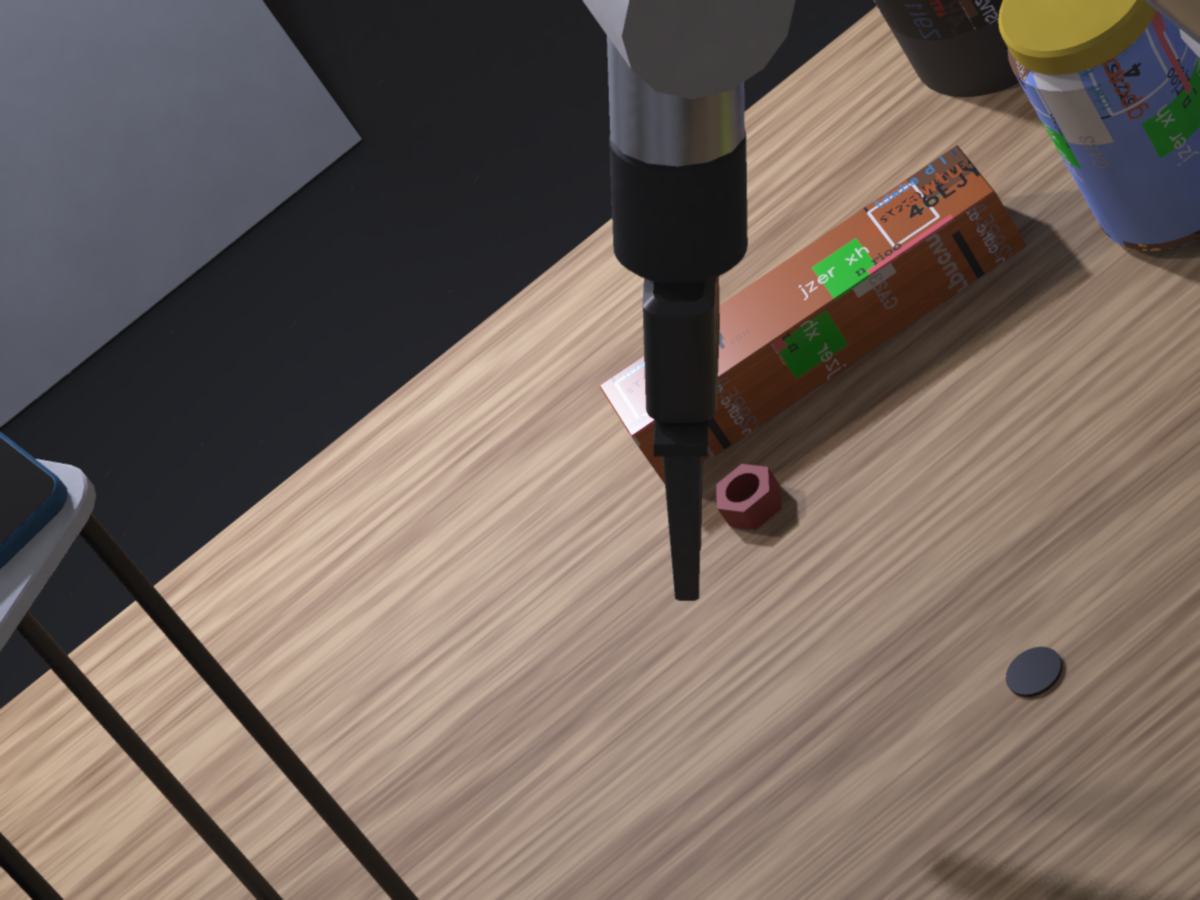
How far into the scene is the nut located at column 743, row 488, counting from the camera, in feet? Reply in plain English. Depth: 6 ft.
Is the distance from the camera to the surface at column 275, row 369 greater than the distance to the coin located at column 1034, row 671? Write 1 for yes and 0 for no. 1
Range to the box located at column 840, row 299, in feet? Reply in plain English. I'd say 6 ft.
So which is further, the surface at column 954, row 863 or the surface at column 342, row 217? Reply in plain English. Looks like the surface at column 342, row 217.
